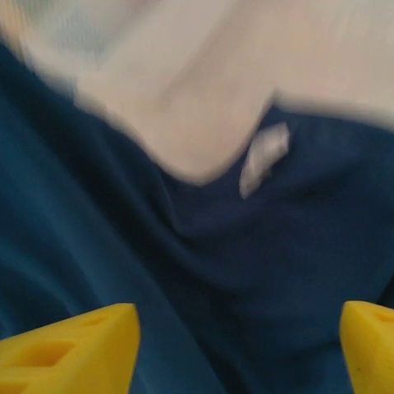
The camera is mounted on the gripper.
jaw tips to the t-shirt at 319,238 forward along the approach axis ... 6.9 in
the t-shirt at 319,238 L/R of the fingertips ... Right
